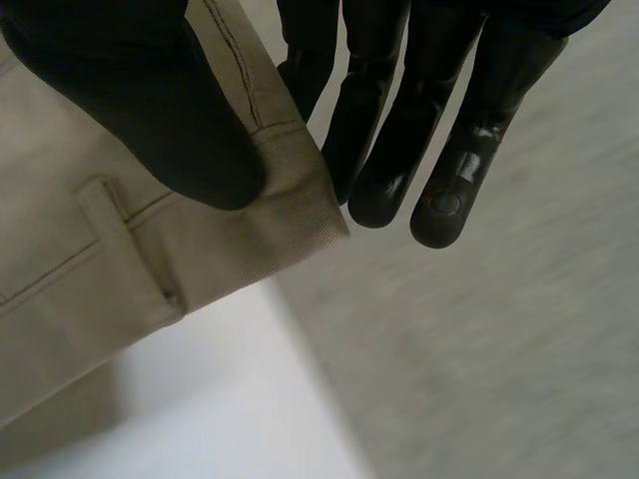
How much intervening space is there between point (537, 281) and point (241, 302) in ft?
1.30

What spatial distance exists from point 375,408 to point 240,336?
9.05 inches

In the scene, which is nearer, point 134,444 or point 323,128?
point 134,444

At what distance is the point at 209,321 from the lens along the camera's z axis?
49.9cm

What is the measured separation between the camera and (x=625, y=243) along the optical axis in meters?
0.46

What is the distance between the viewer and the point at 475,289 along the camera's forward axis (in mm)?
526

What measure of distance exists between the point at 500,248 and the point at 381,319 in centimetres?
18.9

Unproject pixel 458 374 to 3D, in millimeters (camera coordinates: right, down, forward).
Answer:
(195, 189, 534)

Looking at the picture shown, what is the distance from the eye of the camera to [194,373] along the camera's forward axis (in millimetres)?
452

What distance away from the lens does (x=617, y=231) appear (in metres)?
0.47

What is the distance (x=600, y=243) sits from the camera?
473 millimetres

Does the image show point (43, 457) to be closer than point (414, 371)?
Yes

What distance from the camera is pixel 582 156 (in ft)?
1.57

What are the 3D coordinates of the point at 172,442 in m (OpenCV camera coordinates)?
(-0.149, 0.215, 0.405)

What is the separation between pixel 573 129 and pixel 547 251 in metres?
0.15

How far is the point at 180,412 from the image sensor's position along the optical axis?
0.42 metres

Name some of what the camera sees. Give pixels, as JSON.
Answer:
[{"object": "stitched strip", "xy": [123, 232]}]
